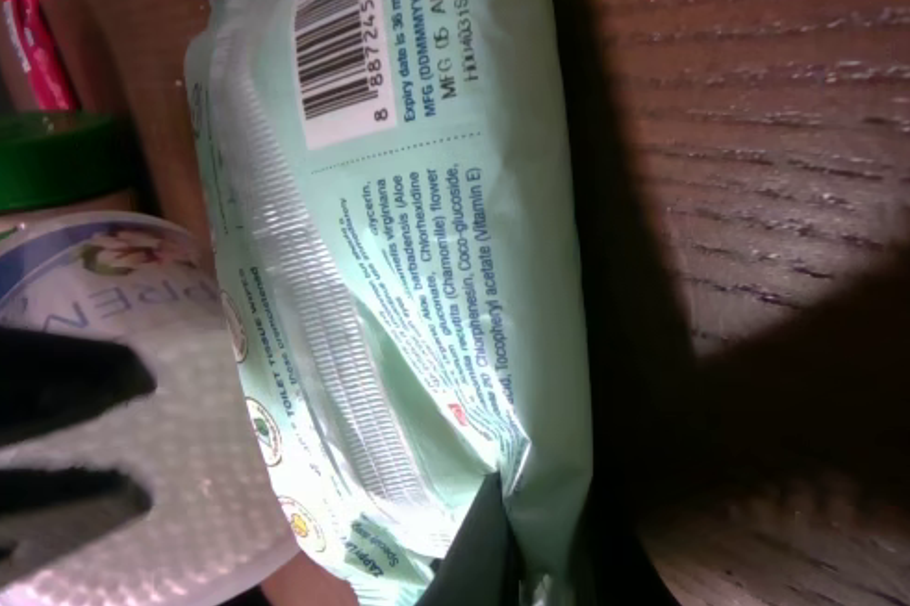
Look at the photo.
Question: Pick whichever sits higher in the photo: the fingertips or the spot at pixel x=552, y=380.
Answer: The spot at pixel x=552, y=380

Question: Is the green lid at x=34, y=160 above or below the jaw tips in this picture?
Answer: Above

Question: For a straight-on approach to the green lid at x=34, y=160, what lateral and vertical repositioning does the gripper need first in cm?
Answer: Left 17.6 centimeters and up 3.0 centimeters

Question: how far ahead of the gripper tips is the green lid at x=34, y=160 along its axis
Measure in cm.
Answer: Roughly 13.6 centimeters

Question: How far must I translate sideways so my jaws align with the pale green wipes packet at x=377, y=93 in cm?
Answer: Left 1.8 centimeters

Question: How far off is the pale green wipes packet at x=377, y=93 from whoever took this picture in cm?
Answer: Roughly 7.0 centimeters

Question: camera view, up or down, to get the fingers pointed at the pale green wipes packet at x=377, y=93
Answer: Up

